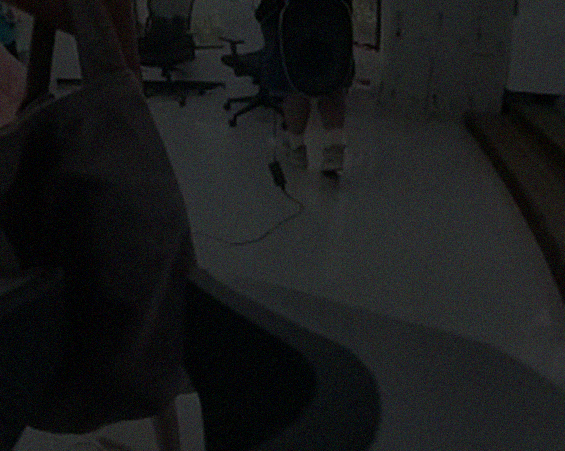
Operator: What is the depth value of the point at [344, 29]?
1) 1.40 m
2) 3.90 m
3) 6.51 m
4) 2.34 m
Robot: 1
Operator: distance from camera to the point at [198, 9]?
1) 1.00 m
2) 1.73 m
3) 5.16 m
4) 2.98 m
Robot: 4
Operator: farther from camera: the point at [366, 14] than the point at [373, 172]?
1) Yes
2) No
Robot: 1
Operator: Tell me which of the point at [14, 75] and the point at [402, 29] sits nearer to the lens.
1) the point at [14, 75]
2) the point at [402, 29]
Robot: 1
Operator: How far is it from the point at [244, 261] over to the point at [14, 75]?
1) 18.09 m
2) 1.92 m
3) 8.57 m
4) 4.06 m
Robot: 2
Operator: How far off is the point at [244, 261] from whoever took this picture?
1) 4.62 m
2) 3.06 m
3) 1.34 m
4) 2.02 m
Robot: 3
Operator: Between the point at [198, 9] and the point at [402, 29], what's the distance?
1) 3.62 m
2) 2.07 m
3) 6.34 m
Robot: 2
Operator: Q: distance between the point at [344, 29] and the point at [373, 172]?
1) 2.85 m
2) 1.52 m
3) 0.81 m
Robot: 3
